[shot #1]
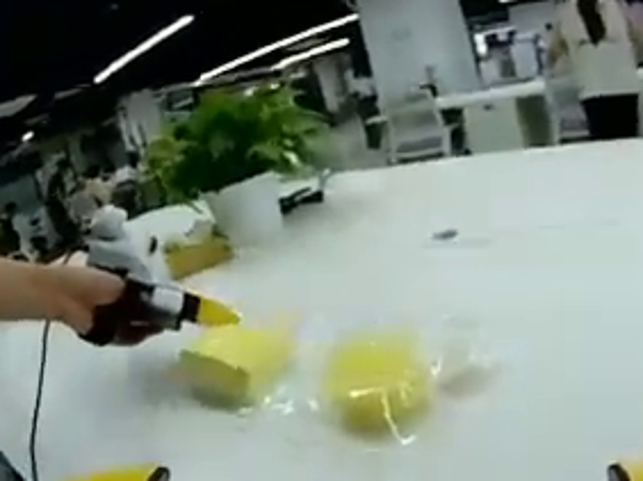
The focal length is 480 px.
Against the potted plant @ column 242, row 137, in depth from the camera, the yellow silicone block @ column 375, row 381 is closer.
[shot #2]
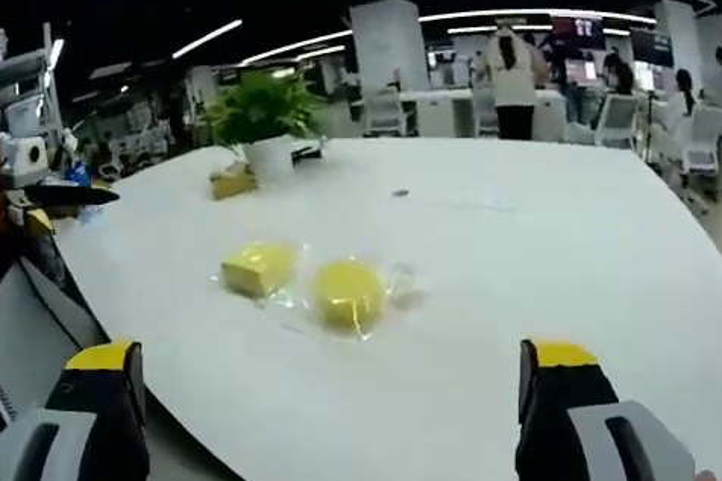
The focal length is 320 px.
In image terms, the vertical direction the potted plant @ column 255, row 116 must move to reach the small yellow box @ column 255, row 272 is down.
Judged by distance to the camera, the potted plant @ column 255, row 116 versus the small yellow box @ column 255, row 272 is farther.
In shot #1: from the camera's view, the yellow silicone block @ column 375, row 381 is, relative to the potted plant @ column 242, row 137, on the right.
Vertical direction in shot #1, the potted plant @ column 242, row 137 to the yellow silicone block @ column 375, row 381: down.
